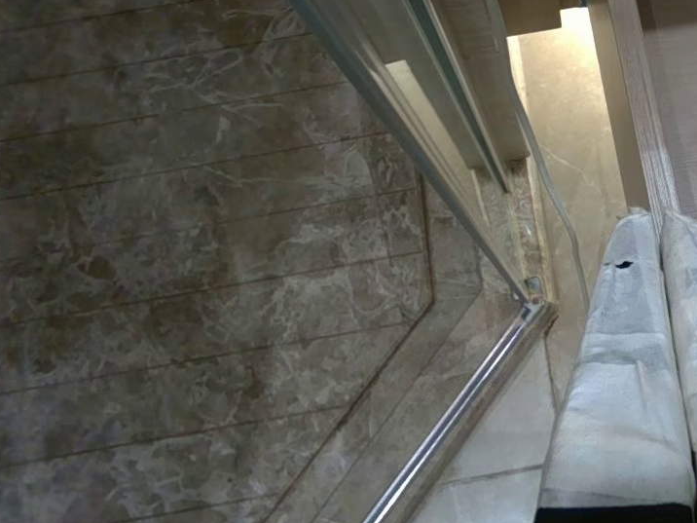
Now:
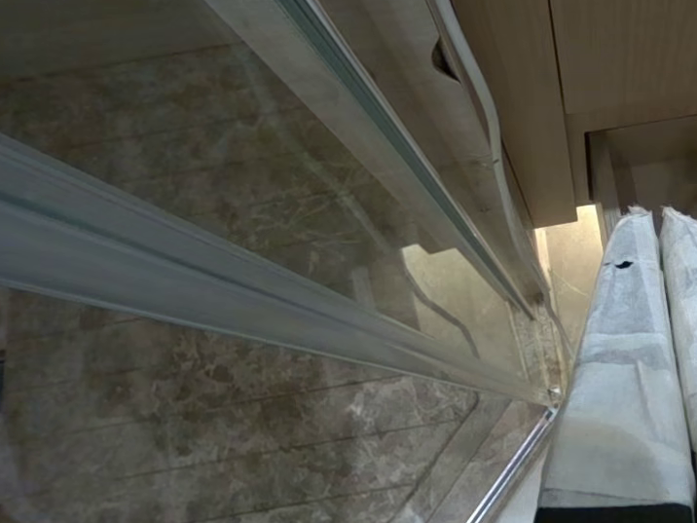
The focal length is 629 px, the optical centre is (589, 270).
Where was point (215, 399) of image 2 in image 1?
[90, 300]
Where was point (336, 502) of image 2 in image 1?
[243, 430]
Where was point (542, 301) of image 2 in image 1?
[519, 169]
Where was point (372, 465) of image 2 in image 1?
[292, 382]
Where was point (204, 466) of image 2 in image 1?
[71, 386]
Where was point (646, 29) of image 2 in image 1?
out of view
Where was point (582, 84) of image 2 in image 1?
out of view
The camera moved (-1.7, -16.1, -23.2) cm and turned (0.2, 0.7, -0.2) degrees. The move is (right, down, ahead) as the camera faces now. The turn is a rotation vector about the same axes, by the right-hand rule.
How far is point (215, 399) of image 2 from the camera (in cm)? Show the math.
Same point in image 1: (90, 300)
Lens distortion: small
With the camera's turn undone = (90, 300) rotated by (-0.2, -0.7, 0.2) degrees = (77, 301)
Shift in x = 77 - 215 = -138 px
Pixels from centre = 77 - 589 = -512 px
Depth = (focal length * move right - pixels from centre * move ahead) / shift = (629 * (-1.7) - (-512) * (-23.2)) / (-138) = (-1069.3 - 11878.4) / (-138) = -12947.7 / (-138) = 93.8 cm
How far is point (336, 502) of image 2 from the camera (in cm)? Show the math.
Same point in image 1: (243, 430)
Lens distortion: small
With the camera's turn undone = (243, 430) rotated by (-0.2, -0.7, 0.2) degrees = (232, 432)
Shift in x = 232 - 336 = -104 px
Pixels from centre = 232 - 589 = -357 px
Depth = (focal length * move right - pixels from centre * move ahead) / shift = (629 * (-1.7) - (-357) * (-23.2)) / (-104) = (-1069.3 - 8282.4) / (-104) = -9351.7 / (-104) = 89.9 cm
